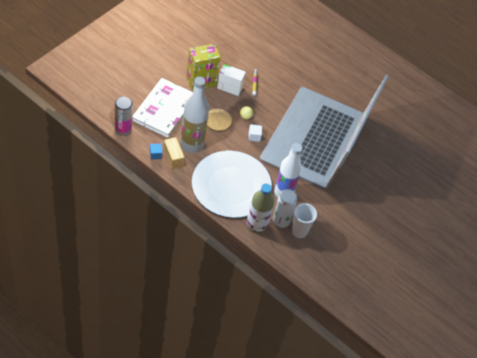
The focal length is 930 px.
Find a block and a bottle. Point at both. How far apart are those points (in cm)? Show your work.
Block: pixel (255, 133), depth ≈ 291.5 cm
Bottle: pixel (194, 118), depth ≈ 274.6 cm
Gap across the image ≈ 18.5 cm
Depth gap = 291.5 - 274.6 = 16.9 cm
Distance = √(gap across the image² + depth gap²) = √(18.5² + 16.9²) = 25.1 cm
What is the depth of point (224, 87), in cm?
303.2
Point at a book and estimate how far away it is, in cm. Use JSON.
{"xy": [162, 107], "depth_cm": 295.1}
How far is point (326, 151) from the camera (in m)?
2.934
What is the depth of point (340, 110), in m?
3.040
